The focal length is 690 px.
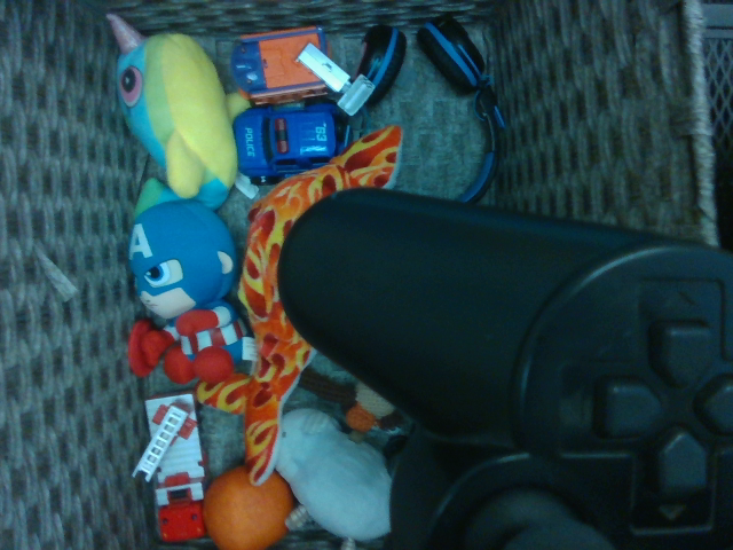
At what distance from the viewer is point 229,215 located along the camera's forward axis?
1.410 ft

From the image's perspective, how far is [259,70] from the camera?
1.297 feet

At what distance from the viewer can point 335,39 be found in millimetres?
418

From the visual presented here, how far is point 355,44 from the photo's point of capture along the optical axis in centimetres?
42.0

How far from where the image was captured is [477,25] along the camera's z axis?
0.411 meters

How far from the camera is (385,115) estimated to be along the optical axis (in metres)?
0.416

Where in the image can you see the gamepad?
(504, 343)
